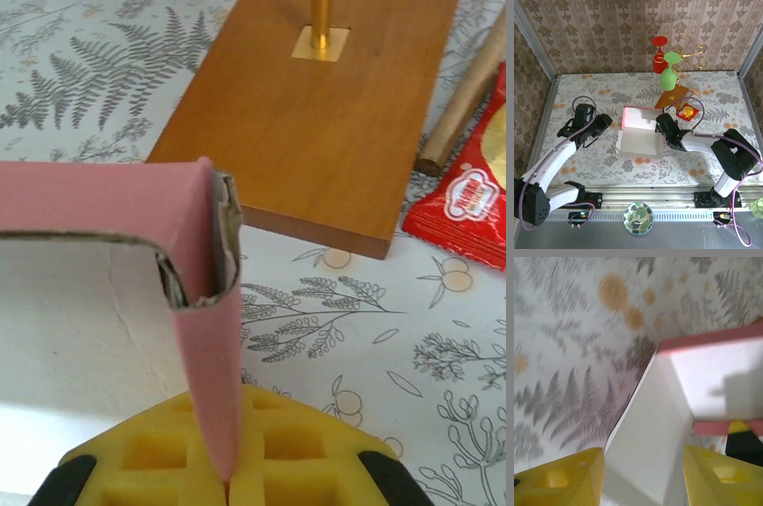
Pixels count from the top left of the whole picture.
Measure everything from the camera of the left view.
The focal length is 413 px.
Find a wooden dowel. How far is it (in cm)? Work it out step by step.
Location: (471, 85)
Edges: (462, 78), (486, 92)
Size in pixels = √((486 - 462)² + (92 - 78)²) = 28 px
Physical size ≈ 1.2 cm
Distance from the camera = focal length · physical size / size in pixels = 413 · 1.2 / 28 = 17.7 cm
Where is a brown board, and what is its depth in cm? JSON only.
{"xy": [313, 117], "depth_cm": 19.4}
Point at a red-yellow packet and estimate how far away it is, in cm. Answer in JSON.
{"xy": [503, 179], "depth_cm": 16.1}
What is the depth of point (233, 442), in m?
0.068
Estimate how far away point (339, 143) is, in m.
0.184
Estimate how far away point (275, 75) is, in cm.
21.1
